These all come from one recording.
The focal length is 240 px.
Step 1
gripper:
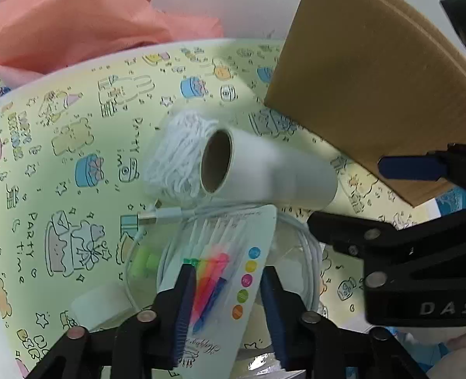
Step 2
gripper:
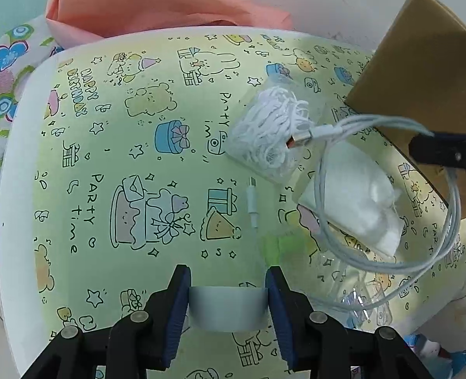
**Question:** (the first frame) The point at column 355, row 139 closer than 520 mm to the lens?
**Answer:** Yes

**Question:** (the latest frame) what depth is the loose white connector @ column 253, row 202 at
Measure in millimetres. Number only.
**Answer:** 175

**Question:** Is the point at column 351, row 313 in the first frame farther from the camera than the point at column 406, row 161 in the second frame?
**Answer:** No

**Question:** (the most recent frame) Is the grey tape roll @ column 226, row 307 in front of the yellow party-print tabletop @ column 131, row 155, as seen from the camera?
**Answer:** Yes

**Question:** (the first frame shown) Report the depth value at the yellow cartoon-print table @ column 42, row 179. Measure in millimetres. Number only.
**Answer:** 164

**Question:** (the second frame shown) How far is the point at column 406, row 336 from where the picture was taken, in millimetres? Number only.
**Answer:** 153

